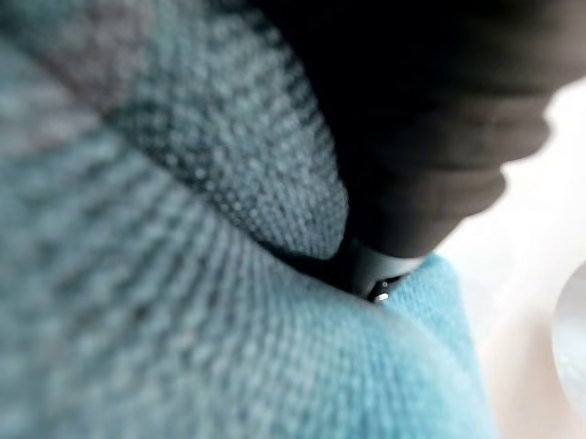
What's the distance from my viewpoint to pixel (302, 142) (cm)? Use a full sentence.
Pixel (302, 142) appears at a camera distance of 6.5 cm.
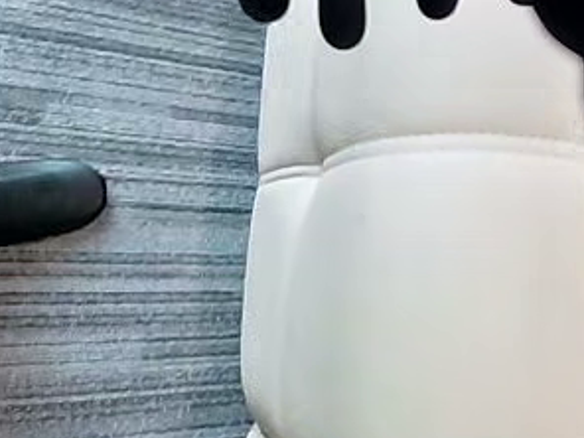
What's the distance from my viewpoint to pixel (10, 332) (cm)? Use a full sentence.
Pixel (10, 332) appears at a camera distance of 59.2 cm.
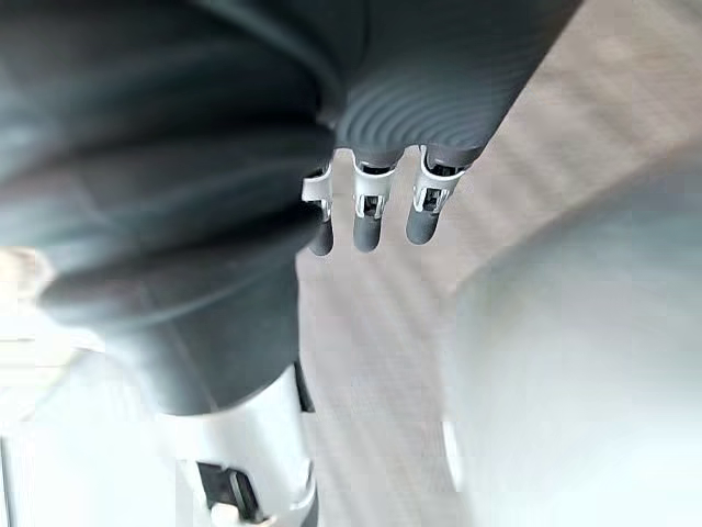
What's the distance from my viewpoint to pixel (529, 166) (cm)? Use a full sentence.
Pixel (529, 166) appears at a camera distance of 55.4 cm.
